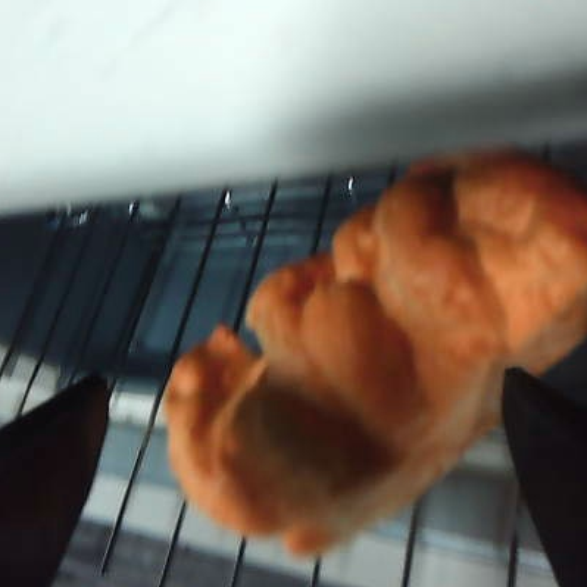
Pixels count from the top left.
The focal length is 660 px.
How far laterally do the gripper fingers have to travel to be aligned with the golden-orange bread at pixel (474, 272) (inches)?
right: 1.2 inches
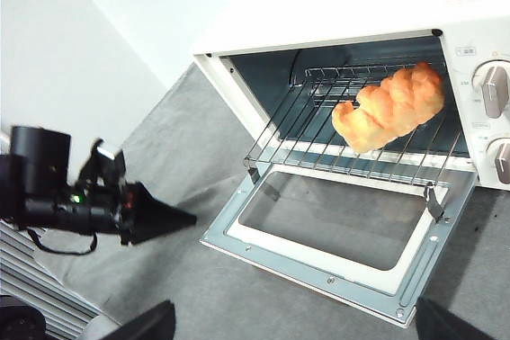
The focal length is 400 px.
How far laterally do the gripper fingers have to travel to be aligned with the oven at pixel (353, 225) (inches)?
right: 2.6 inches
